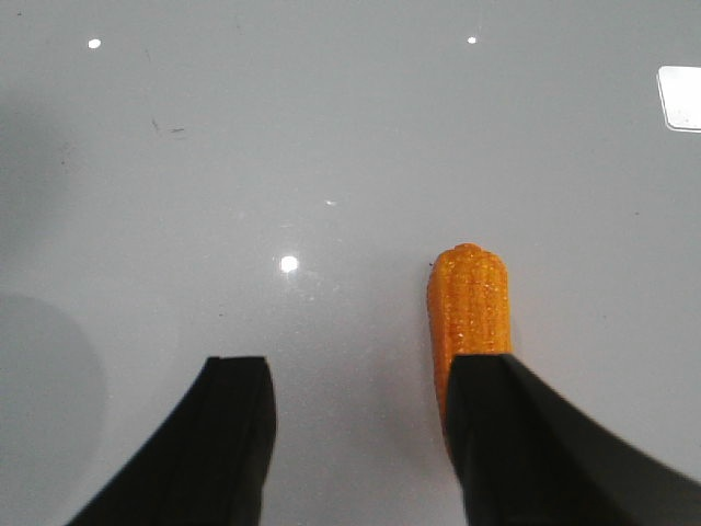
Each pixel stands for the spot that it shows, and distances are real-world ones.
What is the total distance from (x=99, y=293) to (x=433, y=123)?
0.277 meters

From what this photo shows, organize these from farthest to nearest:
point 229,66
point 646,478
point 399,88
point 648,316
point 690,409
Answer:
1. point 229,66
2. point 399,88
3. point 648,316
4. point 690,409
5. point 646,478

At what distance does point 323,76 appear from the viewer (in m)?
0.470

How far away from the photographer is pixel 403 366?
0.326 meters

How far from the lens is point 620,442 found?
7.9cm

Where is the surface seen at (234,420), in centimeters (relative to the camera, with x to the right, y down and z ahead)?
(-1.9, 2.8, 9.0)

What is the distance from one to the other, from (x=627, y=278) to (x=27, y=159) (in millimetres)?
457

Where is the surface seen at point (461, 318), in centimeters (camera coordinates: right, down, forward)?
(6.3, 3.7, 29.5)

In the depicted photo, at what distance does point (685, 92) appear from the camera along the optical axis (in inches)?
16.80

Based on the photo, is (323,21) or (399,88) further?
(323,21)

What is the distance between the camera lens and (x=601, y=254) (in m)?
0.356

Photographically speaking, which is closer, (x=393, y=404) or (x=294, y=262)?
(x=393, y=404)

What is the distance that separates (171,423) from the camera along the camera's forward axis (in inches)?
3.55

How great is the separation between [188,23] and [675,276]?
467 mm

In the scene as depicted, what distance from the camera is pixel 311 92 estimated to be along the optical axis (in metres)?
0.460

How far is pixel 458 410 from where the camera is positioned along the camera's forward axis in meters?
0.101

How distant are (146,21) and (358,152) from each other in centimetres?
27.7

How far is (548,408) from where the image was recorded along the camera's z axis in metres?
0.087

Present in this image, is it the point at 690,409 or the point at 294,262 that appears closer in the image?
the point at 690,409

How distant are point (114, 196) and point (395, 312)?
0.234 metres

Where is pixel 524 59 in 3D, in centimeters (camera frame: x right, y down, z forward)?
(15.0, -16.2, 46.1)

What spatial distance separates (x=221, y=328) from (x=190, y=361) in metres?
0.028

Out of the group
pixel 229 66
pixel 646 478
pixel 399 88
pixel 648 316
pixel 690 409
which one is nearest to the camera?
pixel 646 478
